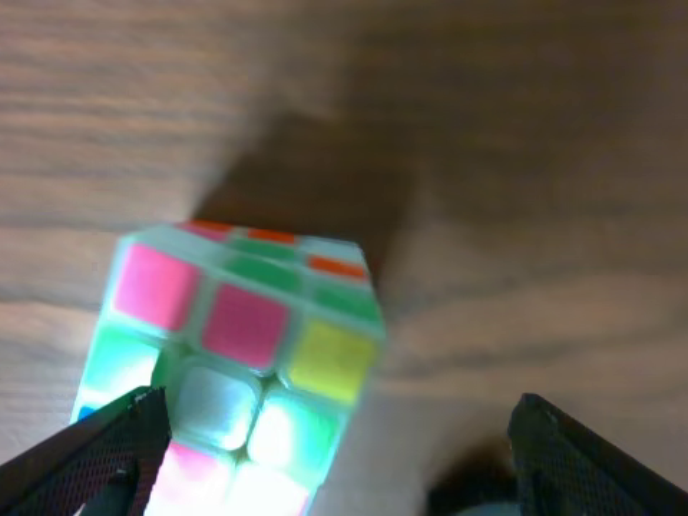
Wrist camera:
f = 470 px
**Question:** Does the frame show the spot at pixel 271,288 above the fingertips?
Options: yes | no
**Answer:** yes

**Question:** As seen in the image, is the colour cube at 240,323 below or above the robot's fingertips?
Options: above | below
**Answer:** above

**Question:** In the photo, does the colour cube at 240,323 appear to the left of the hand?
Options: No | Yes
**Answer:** Yes

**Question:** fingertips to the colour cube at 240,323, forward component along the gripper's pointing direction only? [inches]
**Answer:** 0.4 inches

